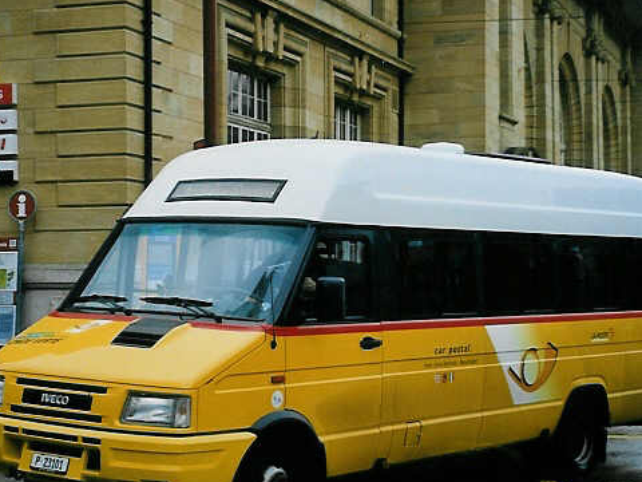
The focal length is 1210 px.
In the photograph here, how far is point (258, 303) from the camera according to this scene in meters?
8.05

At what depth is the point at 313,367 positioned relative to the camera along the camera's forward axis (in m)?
8.12

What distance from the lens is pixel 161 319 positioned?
801 cm

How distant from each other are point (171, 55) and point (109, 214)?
9.57 feet

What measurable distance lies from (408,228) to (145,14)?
10314 mm

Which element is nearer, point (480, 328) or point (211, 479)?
point (211, 479)

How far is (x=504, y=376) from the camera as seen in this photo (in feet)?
32.8

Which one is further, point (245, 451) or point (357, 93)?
point (357, 93)

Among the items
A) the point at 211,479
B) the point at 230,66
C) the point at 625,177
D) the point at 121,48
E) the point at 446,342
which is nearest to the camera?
the point at 211,479

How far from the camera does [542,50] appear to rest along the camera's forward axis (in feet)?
133

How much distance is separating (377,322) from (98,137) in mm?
10109

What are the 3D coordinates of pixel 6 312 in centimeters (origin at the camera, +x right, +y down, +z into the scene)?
(-468, 106, 1784)

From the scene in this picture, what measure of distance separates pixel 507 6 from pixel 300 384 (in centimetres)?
2813

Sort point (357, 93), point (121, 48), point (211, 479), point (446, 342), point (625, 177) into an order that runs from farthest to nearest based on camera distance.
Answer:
point (357, 93) → point (121, 48) → point (625, 177) → point (446, 342) → point (211, 479)

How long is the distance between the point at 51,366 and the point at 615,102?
171ft

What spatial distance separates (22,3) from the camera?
18224 millimetres

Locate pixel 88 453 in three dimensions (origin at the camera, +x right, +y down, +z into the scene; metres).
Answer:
(-1.43, 1.31, 7.40)

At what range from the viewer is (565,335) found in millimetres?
10769

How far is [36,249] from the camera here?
718 inches

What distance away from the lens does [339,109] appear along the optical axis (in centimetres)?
2694

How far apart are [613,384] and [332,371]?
415cm

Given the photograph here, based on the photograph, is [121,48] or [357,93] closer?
[121,48]

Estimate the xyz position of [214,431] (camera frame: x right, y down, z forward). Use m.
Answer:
(-0.65, 1.17, 7.35)
